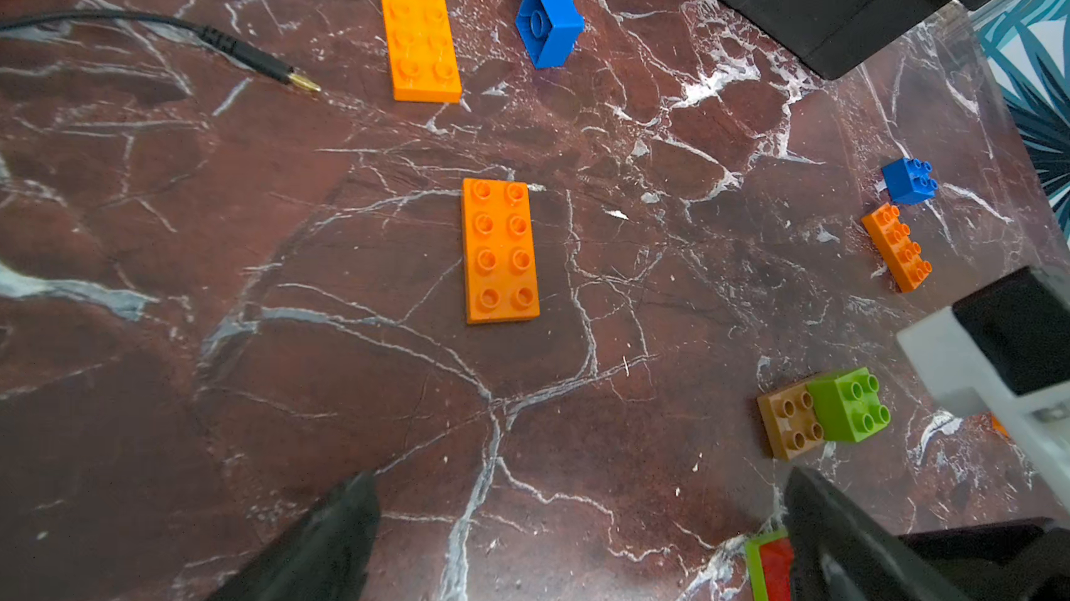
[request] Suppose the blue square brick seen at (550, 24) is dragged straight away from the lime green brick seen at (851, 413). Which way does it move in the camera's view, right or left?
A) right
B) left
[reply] B
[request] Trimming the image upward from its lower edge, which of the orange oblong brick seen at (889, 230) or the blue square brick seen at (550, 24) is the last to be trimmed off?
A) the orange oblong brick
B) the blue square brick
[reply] B
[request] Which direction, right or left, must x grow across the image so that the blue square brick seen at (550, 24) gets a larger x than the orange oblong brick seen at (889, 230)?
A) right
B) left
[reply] B
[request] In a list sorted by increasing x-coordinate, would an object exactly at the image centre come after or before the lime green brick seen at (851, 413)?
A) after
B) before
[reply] B
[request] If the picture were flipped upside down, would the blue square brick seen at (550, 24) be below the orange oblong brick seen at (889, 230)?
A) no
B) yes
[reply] B
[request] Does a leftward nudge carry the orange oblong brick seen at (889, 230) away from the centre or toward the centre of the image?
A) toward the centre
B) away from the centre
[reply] A
